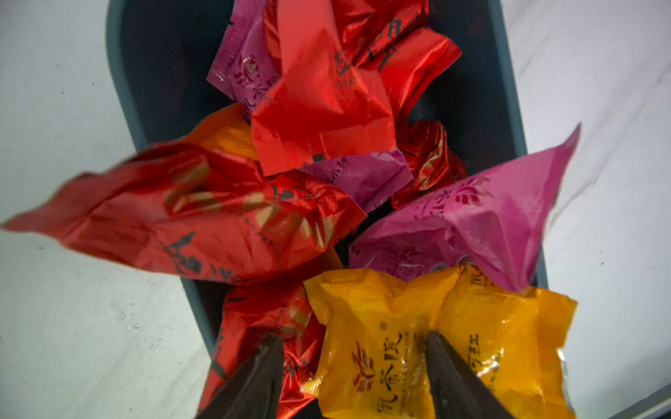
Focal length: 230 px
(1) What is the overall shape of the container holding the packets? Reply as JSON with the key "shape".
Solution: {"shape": "rectangular with rounded corners"}
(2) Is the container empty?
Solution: No, there are several shiny packets in it.
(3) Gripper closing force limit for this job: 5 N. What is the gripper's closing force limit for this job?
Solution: The closing force limit is 5 N.
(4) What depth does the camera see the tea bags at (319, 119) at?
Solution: 7.9 cm.
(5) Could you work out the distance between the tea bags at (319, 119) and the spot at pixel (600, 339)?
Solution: 27.4 cm.
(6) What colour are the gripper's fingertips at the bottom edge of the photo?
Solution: Black or very dark
